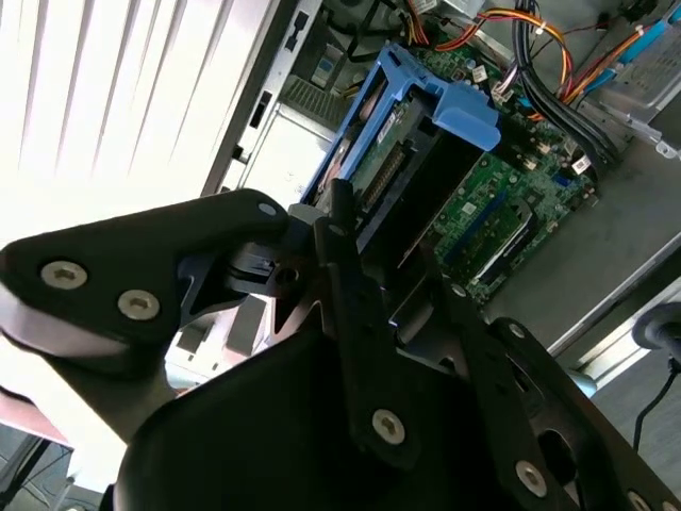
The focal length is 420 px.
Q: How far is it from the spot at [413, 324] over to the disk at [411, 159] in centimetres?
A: 4.9
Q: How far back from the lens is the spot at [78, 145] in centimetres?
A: 47.5
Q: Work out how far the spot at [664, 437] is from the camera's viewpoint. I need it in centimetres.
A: 209.6
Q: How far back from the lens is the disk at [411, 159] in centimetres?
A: 12.6
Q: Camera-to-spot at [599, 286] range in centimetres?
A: 37.8
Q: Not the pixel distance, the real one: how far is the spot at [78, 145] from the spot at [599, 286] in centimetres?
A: 56.3
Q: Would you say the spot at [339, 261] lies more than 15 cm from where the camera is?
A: No.
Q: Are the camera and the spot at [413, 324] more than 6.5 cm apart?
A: Yes.
